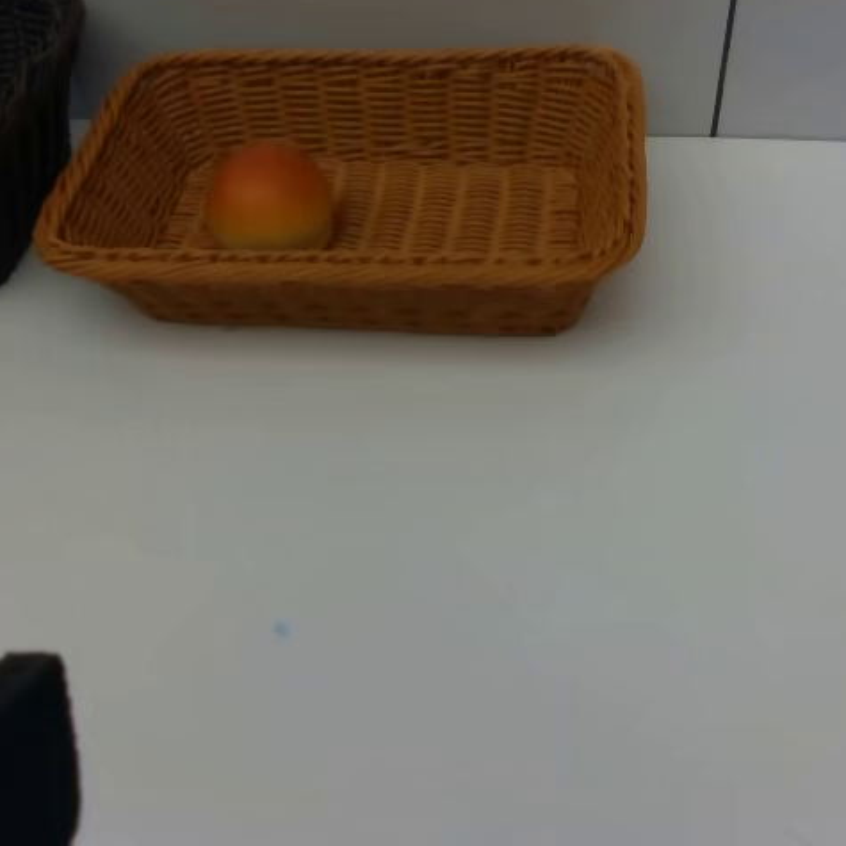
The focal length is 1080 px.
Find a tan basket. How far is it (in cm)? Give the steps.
Pixel: (351, 294)
Opposite edges: (54, 190), (645, 190)
Span in the image = 645 - 54 = 591 px
Actual span ~ 30.0 cm
Depth = focal length * actual span / span in the image = 1080 * 30.0 / 591 = 54.8 cm
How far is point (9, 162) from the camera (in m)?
0.570
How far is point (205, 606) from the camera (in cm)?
45.7
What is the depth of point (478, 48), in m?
0.628
